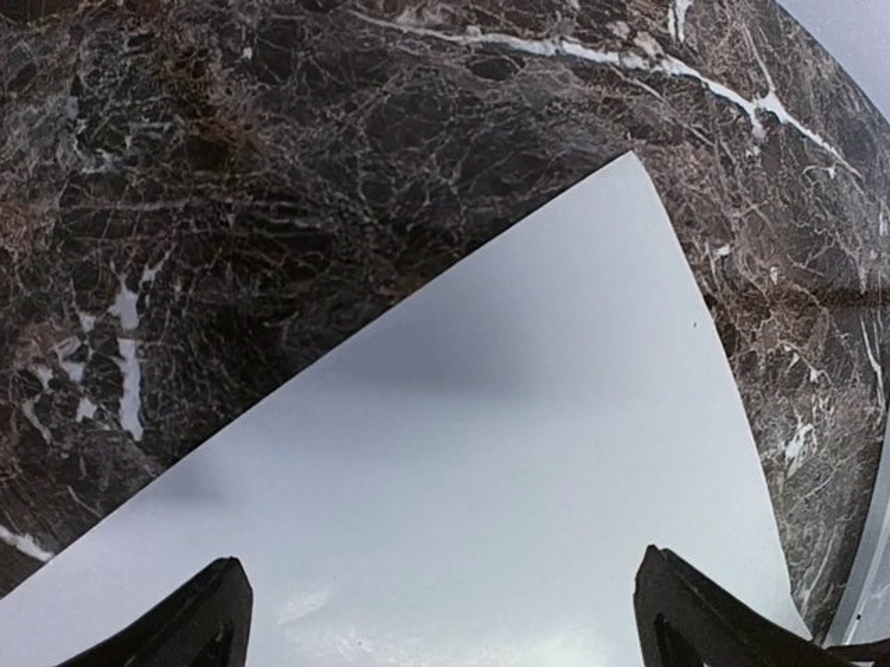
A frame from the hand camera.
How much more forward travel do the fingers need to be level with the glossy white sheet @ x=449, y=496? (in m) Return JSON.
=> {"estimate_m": 0.037}
